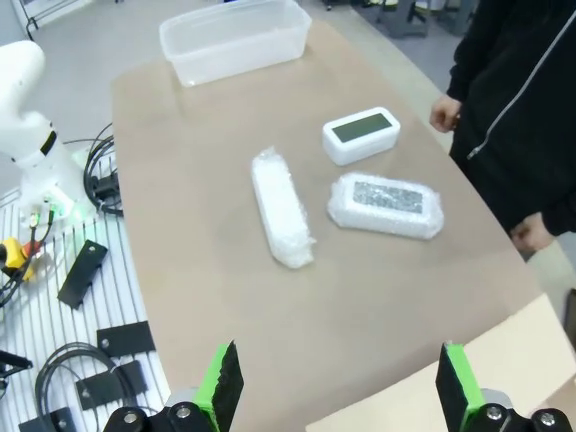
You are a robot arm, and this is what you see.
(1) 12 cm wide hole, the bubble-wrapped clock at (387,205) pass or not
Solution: Yes.
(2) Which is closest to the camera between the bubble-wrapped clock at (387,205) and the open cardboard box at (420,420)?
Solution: The open cardboard box.
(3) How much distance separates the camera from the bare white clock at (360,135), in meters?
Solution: Approximately 0.608 m.
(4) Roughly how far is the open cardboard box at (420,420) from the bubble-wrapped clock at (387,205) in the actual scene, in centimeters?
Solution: Approximately 31.5 cm.
